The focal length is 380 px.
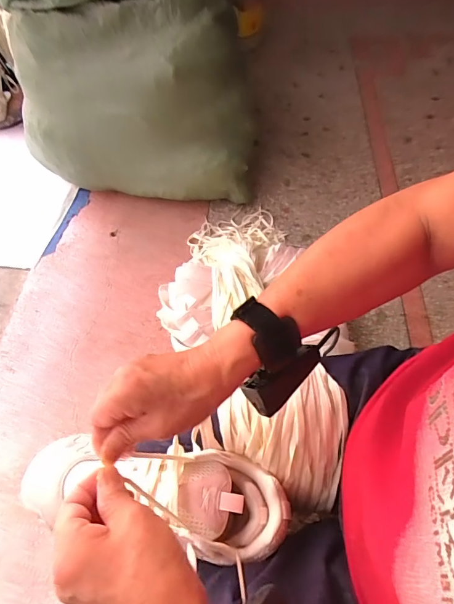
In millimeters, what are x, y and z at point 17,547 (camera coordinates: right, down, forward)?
(-414, 484, 753)

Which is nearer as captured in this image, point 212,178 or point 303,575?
point 303,575

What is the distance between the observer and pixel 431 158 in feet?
4.26

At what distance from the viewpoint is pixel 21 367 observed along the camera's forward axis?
0.94m

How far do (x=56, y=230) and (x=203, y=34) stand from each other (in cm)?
69.1

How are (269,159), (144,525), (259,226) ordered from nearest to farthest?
(144,525), (259,226), (269,159)

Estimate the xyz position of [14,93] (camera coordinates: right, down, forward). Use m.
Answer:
(-0.813, -0.800, 1.385)

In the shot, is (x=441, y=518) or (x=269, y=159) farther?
(x=269, y=159)

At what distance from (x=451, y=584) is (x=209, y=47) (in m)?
1.00

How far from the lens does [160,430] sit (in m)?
0.27

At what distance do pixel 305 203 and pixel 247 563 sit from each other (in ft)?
3.35

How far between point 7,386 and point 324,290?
899mm

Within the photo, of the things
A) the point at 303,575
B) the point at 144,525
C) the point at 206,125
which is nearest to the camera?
the point at 144,525

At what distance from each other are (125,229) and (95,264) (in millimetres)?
149

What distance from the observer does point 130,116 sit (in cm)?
94.1

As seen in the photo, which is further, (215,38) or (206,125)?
(206,125)

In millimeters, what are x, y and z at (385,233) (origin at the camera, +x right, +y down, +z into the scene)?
(116, -51, 278)

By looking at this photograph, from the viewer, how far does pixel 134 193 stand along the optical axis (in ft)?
3.75

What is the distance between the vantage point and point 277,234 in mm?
1112

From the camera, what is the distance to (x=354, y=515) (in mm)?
334

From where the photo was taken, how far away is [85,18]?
848 millimetres

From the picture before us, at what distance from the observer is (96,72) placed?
35.47 inches

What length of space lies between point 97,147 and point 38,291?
0.44m
